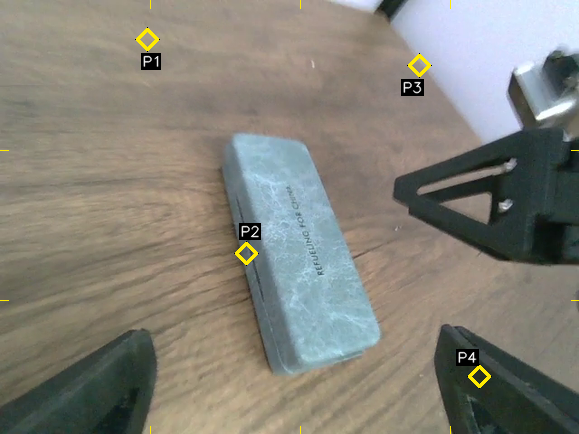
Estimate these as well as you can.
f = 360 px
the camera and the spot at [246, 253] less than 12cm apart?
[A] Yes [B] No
[B] No
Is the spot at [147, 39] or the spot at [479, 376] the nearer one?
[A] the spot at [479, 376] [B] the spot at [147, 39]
[A] the spot at [479, 376]
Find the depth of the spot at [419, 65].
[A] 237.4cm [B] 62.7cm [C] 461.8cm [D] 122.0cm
[B] 62.7cm
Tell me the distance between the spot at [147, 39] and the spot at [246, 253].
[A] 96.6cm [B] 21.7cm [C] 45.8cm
[B] 21.7cm
